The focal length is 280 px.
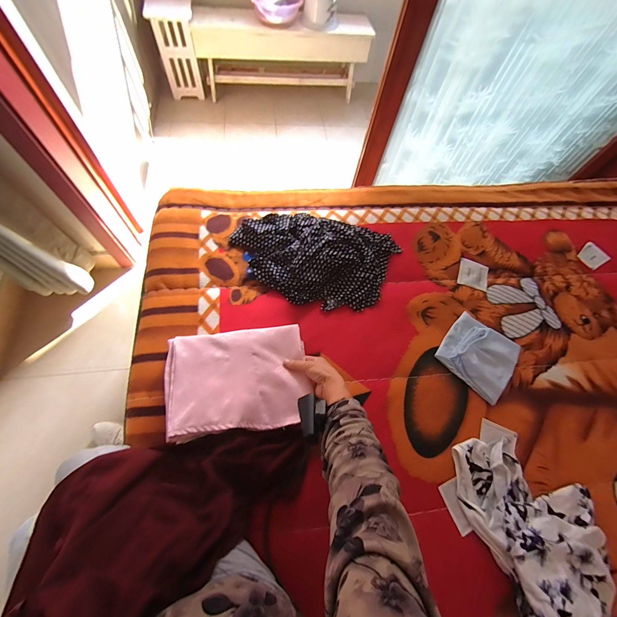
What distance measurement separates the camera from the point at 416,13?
64.5cm

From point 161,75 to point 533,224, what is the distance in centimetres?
211.2

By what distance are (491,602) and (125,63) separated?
2153 millimetres

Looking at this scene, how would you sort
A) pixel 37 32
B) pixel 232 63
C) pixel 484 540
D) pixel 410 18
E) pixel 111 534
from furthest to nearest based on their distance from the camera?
1. pixel 232 63
2. pixel 37 32
3. pixel 410 18
4. pixel 484 540
5. pixel 111 534

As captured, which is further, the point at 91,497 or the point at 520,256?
the point at 520,256

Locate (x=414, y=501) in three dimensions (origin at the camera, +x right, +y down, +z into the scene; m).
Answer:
(0.190, 0.345, 0.507)

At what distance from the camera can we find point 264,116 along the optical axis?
5.776ft

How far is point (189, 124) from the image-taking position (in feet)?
5.375

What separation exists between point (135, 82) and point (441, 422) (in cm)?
194.8

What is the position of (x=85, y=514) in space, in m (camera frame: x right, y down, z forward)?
(-0.295, 0.273, 0.376)

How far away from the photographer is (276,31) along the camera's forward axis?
156.3 centimetres

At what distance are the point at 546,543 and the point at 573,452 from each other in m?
0.225

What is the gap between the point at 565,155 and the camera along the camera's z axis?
3.406 feet

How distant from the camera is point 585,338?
0.671 m

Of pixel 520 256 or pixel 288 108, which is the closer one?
pixel 520 256

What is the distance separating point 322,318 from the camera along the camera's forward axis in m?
0.626

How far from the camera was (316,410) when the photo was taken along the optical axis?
1.373ft

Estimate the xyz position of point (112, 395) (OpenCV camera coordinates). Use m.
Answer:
(-0.641, 0.284, 0.930)

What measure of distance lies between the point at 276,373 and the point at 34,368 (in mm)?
874

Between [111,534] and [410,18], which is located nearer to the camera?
[111,534]

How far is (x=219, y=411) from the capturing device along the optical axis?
1.578 feet

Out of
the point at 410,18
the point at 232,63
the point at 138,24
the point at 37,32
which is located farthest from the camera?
the point at 232,63

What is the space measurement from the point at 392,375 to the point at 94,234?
1.111m
